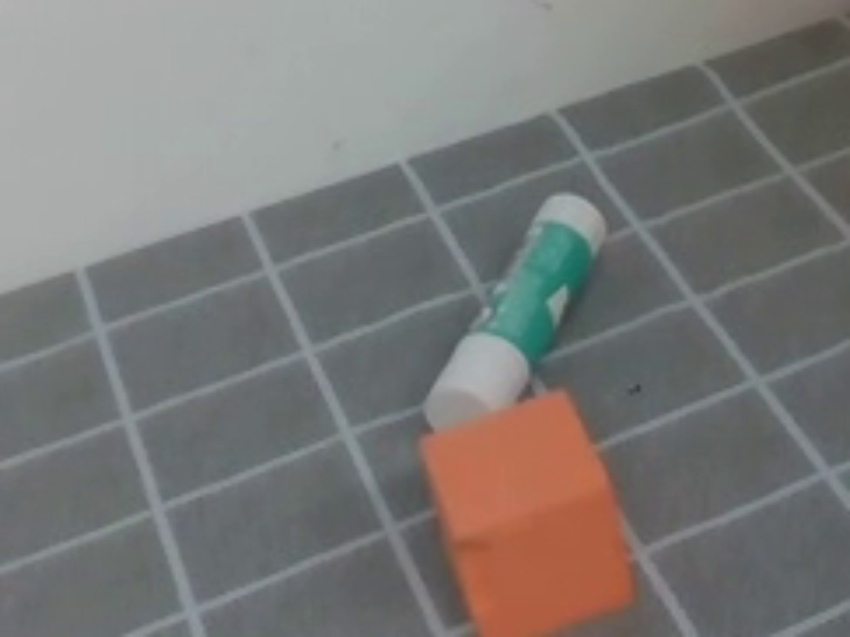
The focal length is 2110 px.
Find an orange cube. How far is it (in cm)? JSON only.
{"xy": [522, 488], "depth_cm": 46.3}
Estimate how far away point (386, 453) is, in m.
0.534
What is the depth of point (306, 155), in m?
0.637
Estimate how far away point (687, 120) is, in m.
0.644
